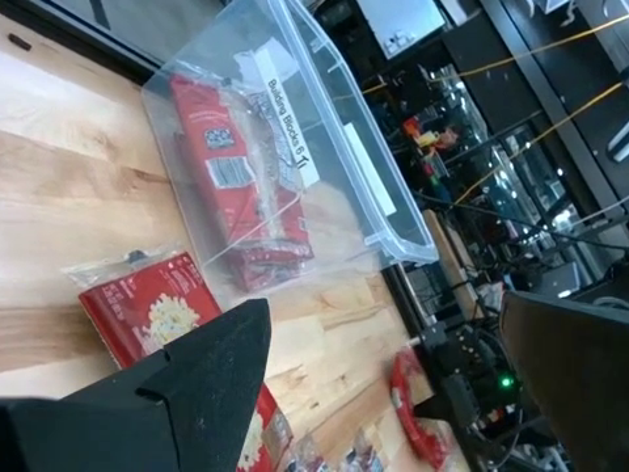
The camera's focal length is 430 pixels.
Q1. the depth at point x=372, y=286? Give it in cm.
A1. Approx. 70.2 cm

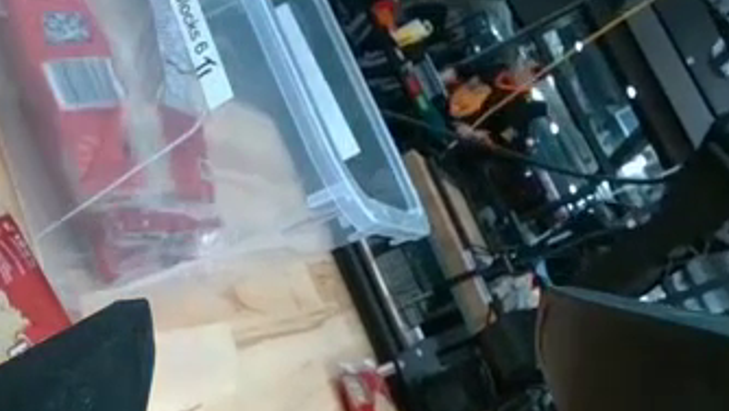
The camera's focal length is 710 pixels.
Q2. the depth at point x=459, y=388? Give it in cm.
A2. Approx. 77.8 cm

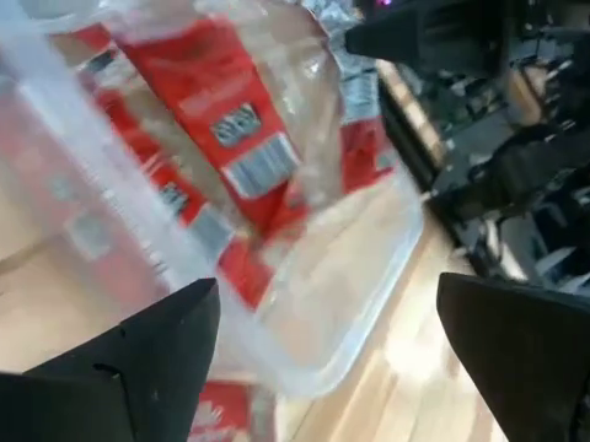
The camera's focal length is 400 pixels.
Q3. the depth at point x=311, y=373? Give it in cm.
A3. Approx. 15.8 cm

